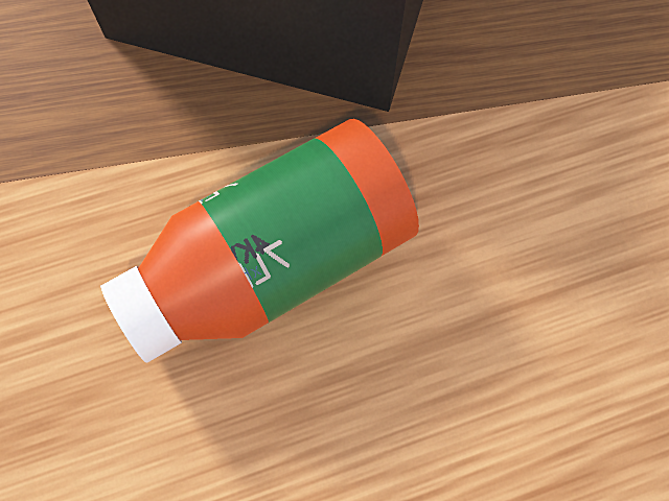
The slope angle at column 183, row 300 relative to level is 39 degrees.
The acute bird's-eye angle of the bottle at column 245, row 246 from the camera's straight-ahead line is 57 degrees.
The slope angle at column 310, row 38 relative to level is 90 degrees.
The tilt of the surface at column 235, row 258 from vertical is 72 degrees.
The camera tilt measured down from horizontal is 70 degrees.
